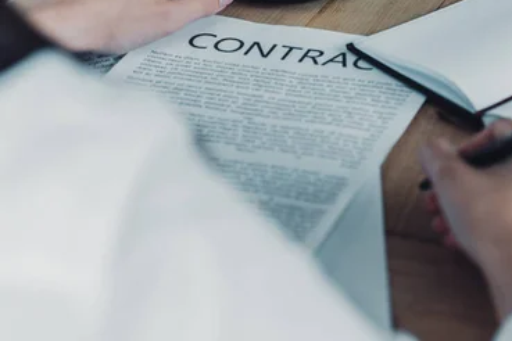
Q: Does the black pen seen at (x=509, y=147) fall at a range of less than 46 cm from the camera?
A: No.
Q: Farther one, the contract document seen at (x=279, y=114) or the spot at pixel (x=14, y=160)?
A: contract document seen at (x=279, y=114)
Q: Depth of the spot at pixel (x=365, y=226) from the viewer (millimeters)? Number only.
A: 1088
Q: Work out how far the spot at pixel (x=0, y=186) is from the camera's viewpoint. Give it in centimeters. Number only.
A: 83.0
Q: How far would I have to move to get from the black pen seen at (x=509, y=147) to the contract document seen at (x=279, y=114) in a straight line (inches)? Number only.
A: 7.7
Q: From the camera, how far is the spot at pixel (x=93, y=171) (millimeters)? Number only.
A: 848
